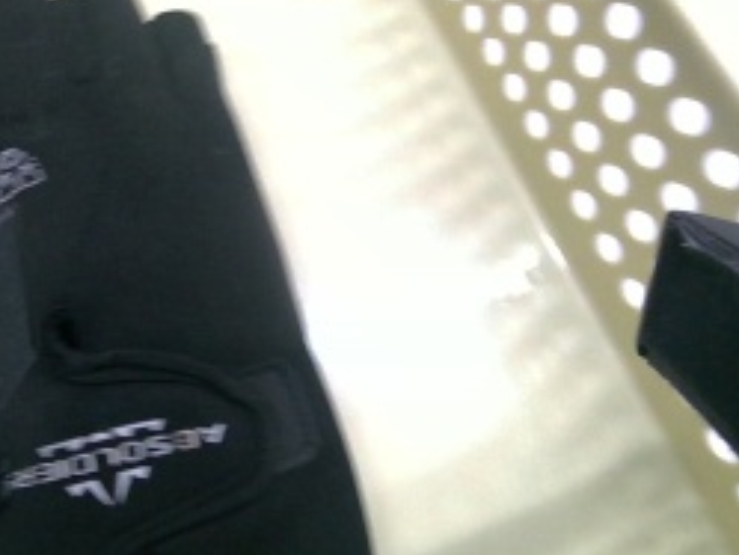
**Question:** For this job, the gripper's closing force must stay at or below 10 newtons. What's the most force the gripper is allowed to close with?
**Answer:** The gripper may close with at most 10 newtons.

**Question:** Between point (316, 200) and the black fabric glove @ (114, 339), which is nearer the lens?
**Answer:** the black fabric glove @ (114, 339)

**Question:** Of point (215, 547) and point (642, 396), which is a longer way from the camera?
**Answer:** point (642, 396)

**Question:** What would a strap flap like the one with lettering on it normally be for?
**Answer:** Fastening it snugly

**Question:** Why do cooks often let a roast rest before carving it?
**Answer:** So it keeps its juices

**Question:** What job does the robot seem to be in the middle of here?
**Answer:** Handling a black fabric item at a basket

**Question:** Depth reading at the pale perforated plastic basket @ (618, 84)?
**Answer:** 17.5 centimeters

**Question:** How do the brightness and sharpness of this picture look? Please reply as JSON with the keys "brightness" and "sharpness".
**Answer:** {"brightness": "overexposed in the middle", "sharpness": "soft and blurry"}

